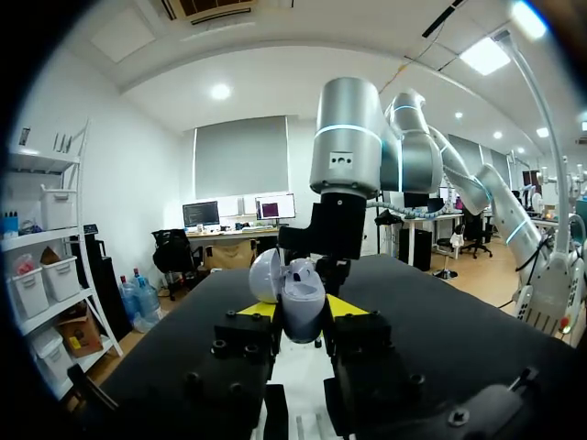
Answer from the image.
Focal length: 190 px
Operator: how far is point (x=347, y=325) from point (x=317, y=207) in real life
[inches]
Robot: Estimated: 6.9 inches.
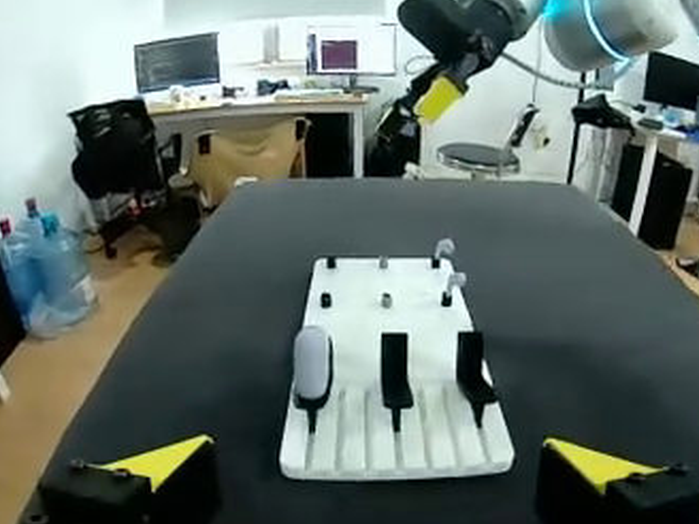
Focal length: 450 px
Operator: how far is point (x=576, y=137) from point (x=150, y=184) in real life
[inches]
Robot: Estimated: 95.7 inches.
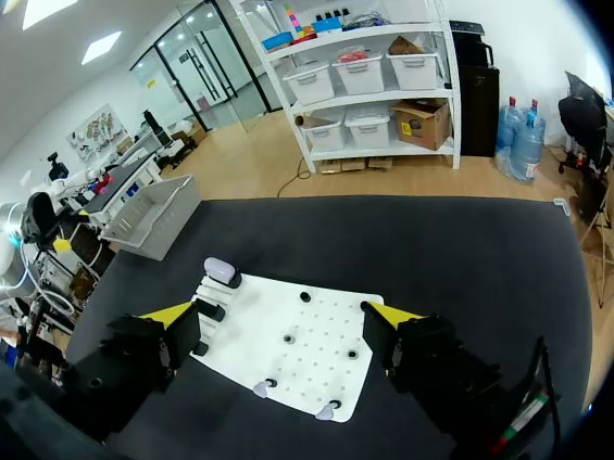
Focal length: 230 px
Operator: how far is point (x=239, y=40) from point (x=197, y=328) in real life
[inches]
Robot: Estimated: 151.7 inches.
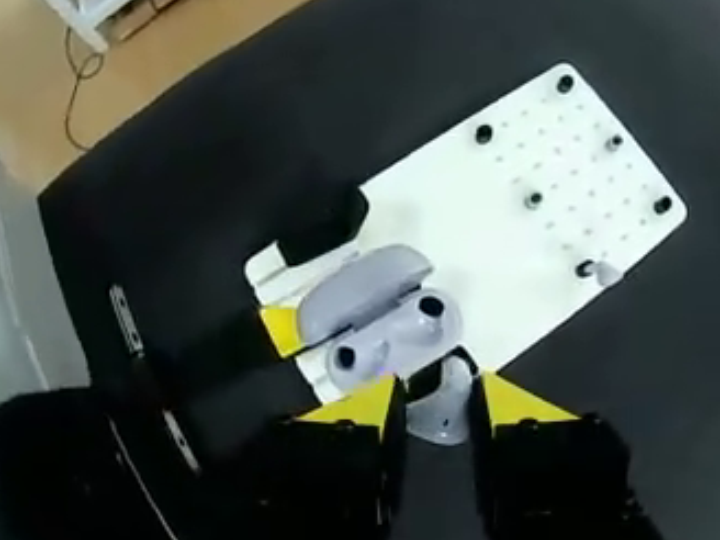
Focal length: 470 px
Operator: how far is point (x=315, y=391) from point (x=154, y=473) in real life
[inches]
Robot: Estimated: 6.6 inches.
